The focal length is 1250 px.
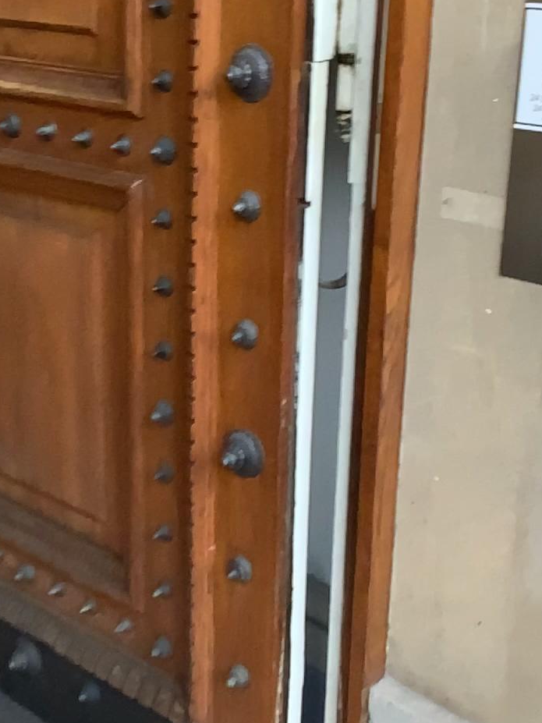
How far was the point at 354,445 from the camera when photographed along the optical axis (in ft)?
5.88

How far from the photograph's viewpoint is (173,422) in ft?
6.50

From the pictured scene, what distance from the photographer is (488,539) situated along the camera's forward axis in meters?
1.72

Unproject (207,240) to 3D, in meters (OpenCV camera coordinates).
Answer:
(-0.09, -0.18, 1.82)

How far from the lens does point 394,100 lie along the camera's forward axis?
164 cm

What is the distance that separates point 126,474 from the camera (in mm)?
2106

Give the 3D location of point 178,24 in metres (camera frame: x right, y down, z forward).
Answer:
(-0.13, -0.49, 1.79)

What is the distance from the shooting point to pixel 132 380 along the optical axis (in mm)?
2035

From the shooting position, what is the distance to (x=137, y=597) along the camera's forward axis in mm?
2150

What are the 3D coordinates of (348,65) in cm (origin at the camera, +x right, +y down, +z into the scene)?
(10, -39, 165)

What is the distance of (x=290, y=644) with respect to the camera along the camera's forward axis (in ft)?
6.30

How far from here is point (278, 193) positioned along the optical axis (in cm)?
171
